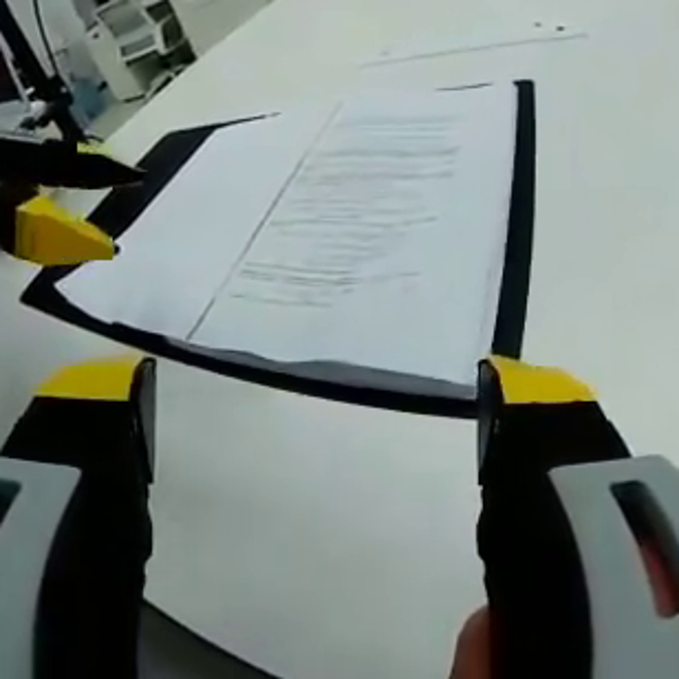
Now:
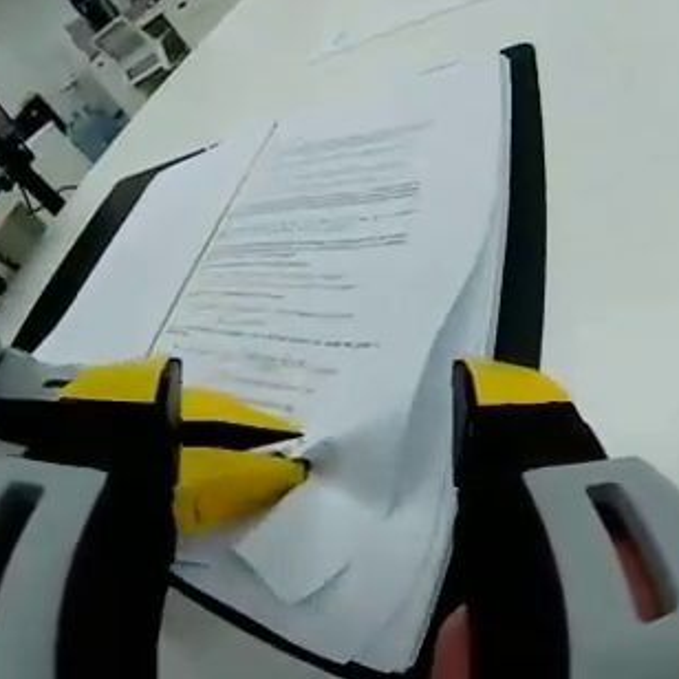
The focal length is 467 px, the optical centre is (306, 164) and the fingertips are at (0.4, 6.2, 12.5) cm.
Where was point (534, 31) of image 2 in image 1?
[536, 75]
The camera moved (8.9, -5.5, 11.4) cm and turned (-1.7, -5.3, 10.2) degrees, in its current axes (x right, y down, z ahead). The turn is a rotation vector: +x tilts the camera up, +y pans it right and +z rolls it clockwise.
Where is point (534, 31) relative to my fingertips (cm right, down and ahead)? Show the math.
Same point in image 1: (536, 75)
Lens distortion: too large to triangulate
Estimated depth ≈ 27.1 cm
Right of the camera ≈ 14.9 cm
Down from the camera ≈ -8.7 cm
Offset = (right, down, depth) - fingertips = (14.9, -8.7, 27.1) - (0.4, 6.2, 12.5) = (14.5, -14.9, 14.6) cm
If I closed now, would that point be between the fingertips? no
